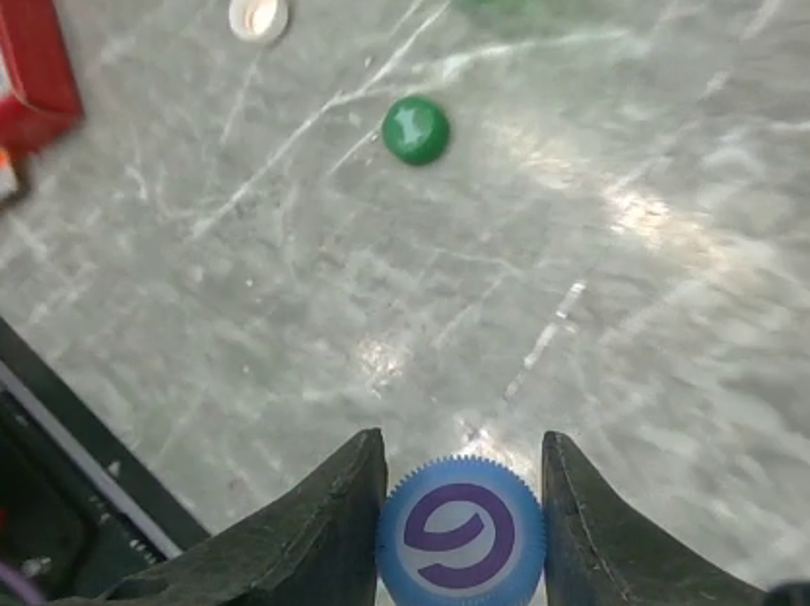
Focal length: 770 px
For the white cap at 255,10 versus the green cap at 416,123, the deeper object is the white cap.
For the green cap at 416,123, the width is 3.1 cm.
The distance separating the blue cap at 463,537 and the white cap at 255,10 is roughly 36.7 cm.
